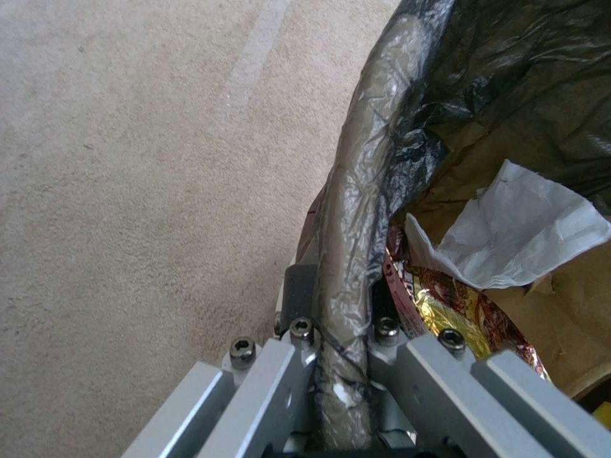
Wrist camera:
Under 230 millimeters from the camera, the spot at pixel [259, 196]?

nope

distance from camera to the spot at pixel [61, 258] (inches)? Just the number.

14.1

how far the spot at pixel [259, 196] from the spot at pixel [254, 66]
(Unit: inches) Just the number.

7.4

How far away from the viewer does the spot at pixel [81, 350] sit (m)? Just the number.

0.327

